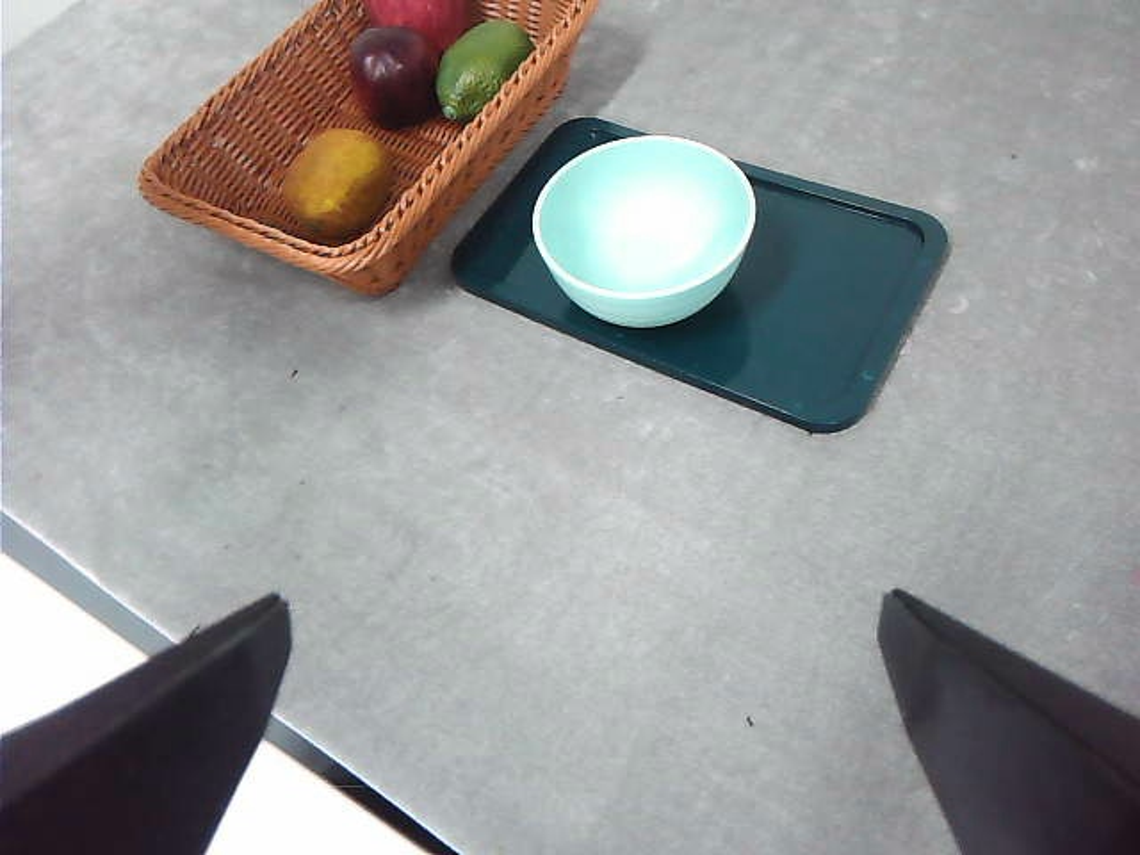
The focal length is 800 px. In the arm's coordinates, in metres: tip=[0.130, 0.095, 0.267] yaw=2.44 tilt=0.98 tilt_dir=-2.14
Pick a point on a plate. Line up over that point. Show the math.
Plate: pixel (854, 285)
Where the gripper would land: (693, 842)
Error right in the image ≈ 0.112 m
Error up in the image ≈ 0.282 m
Image right, in the arm's axes = (cos(yaw), sin(yaw)) = (cos(2.44), sin(2.44)) = (-0.764, 0.645)
Image up, in the arm's axes = (-sin(yaw), cos(yaw)) = (-0.645, -0.764)
Move = error right × image right + error up × image up = 0.112 × (-0.764, 0.645) + 0.282 × (-0.645, -0.764) = (-0.267, -0.143) m
Goal = tip + move = (0.130, 0.095) + (-0.267, -0.143) = (-0.137, -0.048) m
Length of the move = √((-0.267)² + (-0.143)²) = 0.303 m
Lined up to begin with (within 0.02 m)? 0.303 ≥ 0.02, so no
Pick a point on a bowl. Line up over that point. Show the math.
Bowl: pixel (647, 230)
Where the gripper would land: (693, 842)
Error right in the image ≈ -0.003 m
Error up in the image ≈ 0.326 m
Image right, in the arm's axes = (cos(yaw), sin(yaw)) = (cos(2.44), sin(2.44)) = (-0.764, 0.645)
Image up, in the arm's axes = (-sin(yaw), cos(yaw)) = (-0.645, -0.764)
Move = error right × image right + error up × image up = -0.003 × (-0.764, 0.645) + 0.326 × (-0.645, -0.764) = (-0.208, -0.251) m
Goal = tip + move = (0.130, 0.095) + (-0.208, -0.251) = (-0.078, -0.156) m
Length of the move = √((-0.208)² + (-0.251)²) = 0.326 m
Lined up to begin with (within 0.02 m)? 0.326 ≥ 0.02, so no
